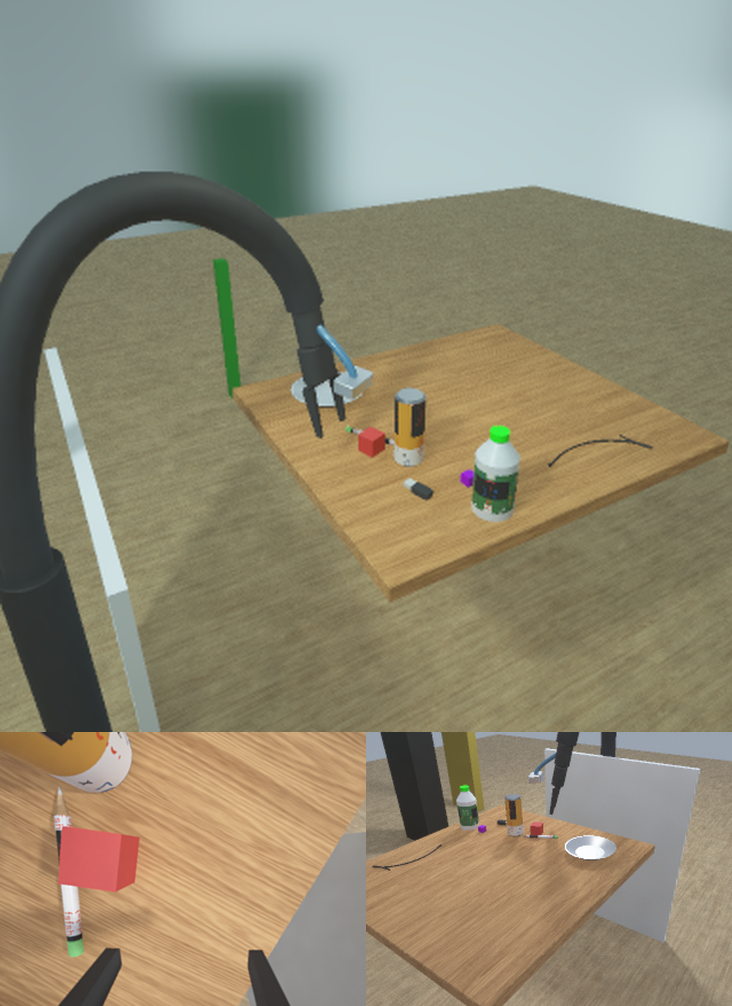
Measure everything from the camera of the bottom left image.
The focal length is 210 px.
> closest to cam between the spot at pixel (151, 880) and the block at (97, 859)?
The block at (97, 859)
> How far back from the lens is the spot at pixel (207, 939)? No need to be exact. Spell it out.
One hundred sixty-five millimetres
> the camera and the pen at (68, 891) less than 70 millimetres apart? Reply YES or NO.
NO
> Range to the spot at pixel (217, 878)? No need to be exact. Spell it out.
One hundred sixty millimetres
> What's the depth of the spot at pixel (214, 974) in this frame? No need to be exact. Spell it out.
One hundred sixty-eight millimetres
